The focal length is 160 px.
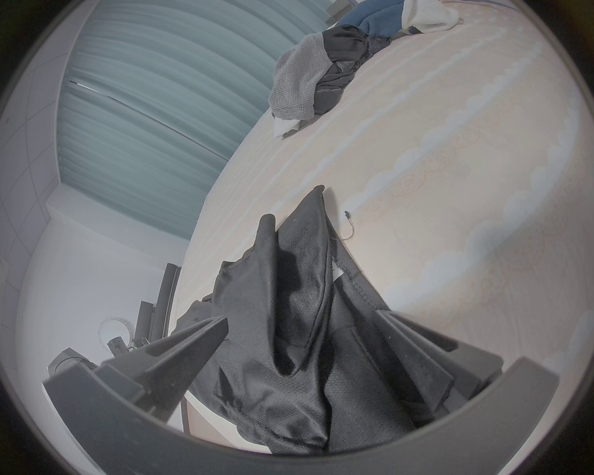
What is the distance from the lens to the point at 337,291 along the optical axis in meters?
0.100

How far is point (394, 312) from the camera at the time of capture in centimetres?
7.4

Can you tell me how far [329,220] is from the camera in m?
0.133

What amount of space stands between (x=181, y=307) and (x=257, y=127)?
95.7cm

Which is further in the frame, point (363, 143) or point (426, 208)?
point (363, 143)

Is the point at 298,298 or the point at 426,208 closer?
the point at 426,208

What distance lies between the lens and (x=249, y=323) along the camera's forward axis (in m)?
0.125

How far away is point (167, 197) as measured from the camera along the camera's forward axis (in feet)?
5.346

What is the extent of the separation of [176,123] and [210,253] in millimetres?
1534

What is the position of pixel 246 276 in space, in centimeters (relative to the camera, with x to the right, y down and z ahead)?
(-5.7, 4.4, 17.6)

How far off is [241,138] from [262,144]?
3.824 ft

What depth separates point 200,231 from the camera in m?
0.769

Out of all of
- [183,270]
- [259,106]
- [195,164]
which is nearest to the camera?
[183,270]

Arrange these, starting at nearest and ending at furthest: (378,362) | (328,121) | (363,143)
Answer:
(378,362) → (363,143) → (328,121)

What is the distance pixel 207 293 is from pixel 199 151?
1.600m

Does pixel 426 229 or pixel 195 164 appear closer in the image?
pixel 426 229

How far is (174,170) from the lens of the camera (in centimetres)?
140.6

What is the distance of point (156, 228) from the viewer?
1981mm

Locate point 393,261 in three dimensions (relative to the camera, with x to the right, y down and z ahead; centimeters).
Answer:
(5.7, 1.4, 8.5)

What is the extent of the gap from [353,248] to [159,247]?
2762 mm

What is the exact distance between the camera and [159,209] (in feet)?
5.687

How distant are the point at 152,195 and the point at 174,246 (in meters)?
0.880

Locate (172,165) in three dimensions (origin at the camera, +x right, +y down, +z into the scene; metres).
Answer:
(-1.322, -0.768, 1.359)
